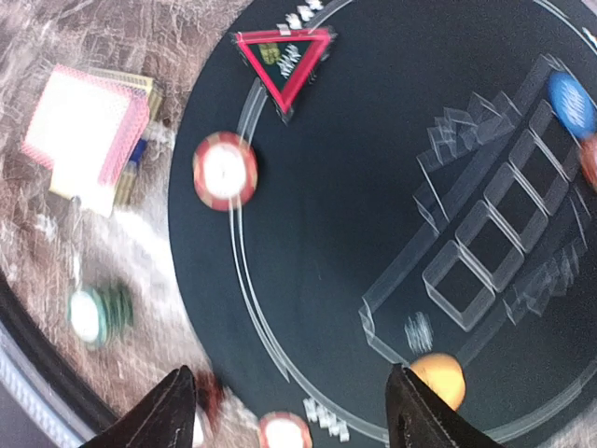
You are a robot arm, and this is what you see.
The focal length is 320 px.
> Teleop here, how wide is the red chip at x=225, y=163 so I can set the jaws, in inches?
about 1.5 inches
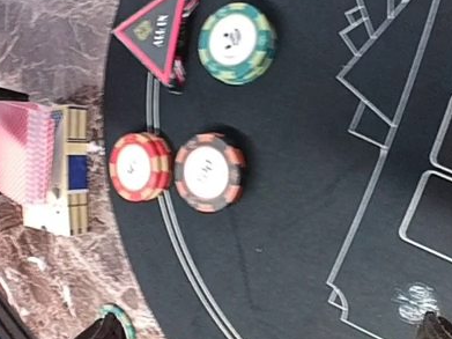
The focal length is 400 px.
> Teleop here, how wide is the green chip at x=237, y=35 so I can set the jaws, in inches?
about 1.6 inches
